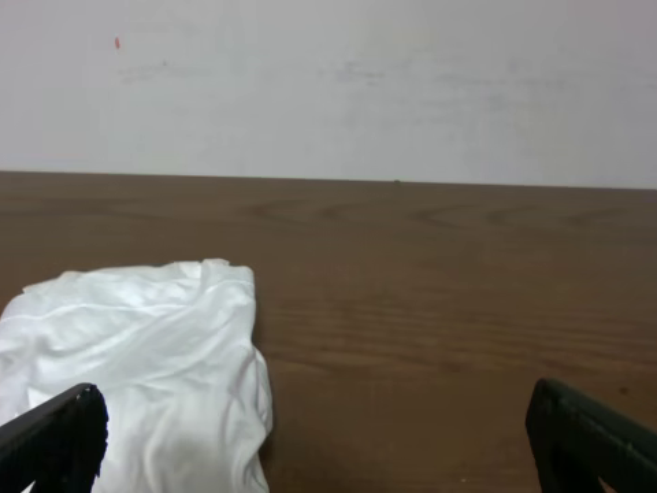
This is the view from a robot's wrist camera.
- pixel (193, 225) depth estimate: 48.9 cm
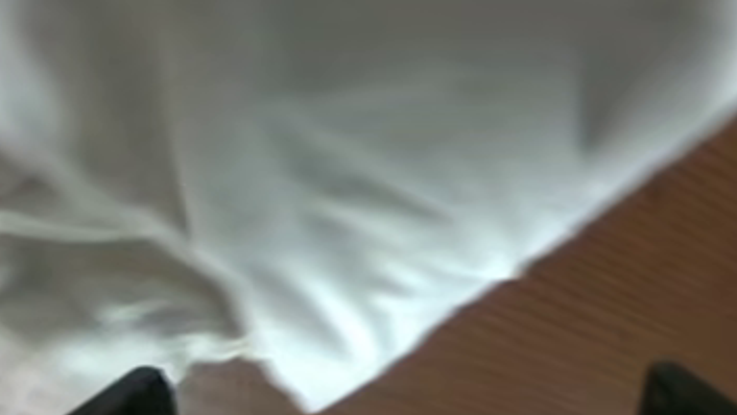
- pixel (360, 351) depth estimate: 19.6 cm
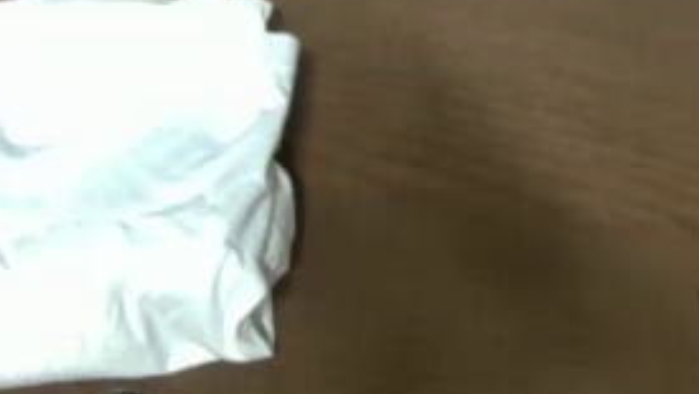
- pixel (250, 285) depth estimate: 38.2 cm
